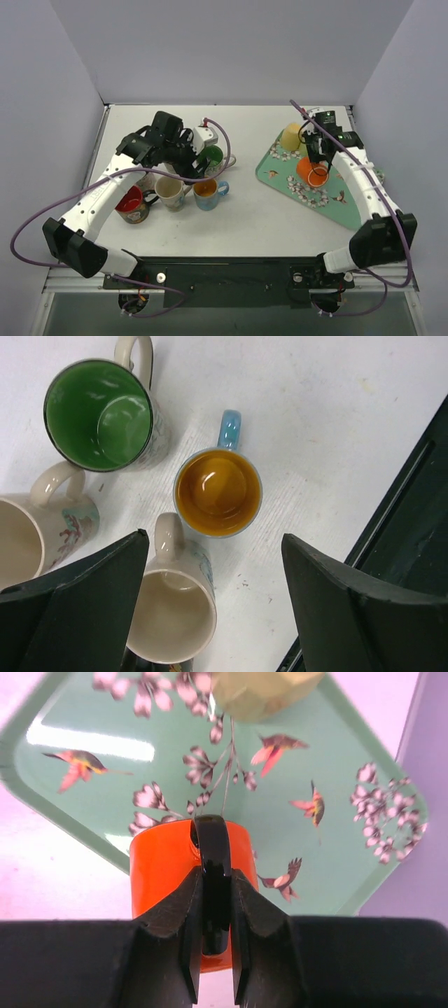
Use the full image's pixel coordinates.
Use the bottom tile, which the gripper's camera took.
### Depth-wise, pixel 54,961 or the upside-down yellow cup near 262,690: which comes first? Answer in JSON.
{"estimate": "pixel 54,961"}

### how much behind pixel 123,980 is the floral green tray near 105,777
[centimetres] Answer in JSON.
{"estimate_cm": 25.1}

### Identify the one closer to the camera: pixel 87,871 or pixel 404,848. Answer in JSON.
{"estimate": "pixel 87,871"}

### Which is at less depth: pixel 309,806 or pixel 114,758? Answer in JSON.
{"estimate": "pixel 114,758"}

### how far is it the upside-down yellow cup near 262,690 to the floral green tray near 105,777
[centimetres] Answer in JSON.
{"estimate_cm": 17.6}

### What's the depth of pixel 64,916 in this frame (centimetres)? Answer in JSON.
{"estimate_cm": 31.3}

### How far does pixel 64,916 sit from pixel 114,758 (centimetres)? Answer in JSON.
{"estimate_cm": 18.8}

